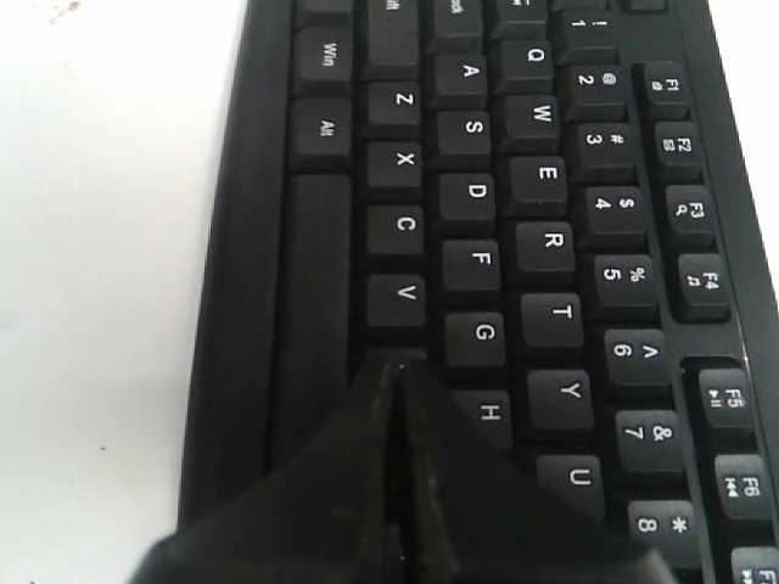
Fingertips to the keyboard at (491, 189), what's the distance?
A: 40 mm
B: 70 mm
B
